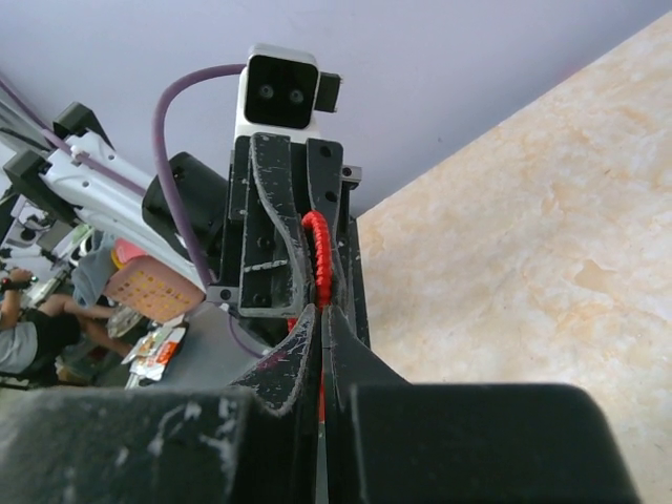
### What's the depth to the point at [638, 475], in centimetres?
The point at [638, 475] sits about 26.6 centimetres away.

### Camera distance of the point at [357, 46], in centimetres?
60.7 centimetres, roughly.

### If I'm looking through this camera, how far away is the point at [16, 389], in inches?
Approximately 106.7 inches.

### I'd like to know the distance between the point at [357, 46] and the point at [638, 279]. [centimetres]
Just about 47.9 centimetres.

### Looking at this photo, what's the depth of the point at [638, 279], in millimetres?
It's about 343 millimetres away.

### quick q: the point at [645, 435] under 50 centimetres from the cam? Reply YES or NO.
YES

